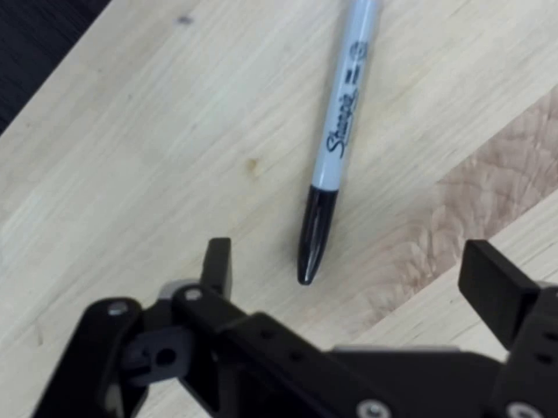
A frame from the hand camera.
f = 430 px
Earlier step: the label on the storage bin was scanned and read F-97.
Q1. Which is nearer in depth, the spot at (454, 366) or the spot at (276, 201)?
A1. The spot at (454, 366)

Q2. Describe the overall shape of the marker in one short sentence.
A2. It is long, thin and rounded, tapering towards the end of its cap.

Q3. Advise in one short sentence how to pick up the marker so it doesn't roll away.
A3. Close the fingers evenly on both sides of its barrel, near the middle, before lifting.

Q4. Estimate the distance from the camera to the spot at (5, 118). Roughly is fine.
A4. About 40 inches

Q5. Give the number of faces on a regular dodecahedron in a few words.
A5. Twelve faces

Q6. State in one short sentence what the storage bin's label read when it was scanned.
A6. The storage bin's label read F-97.

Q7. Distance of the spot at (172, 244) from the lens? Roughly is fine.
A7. About 8 inches

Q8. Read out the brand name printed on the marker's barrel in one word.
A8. Sharpie

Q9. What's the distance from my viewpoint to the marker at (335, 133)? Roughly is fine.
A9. About 7 inches

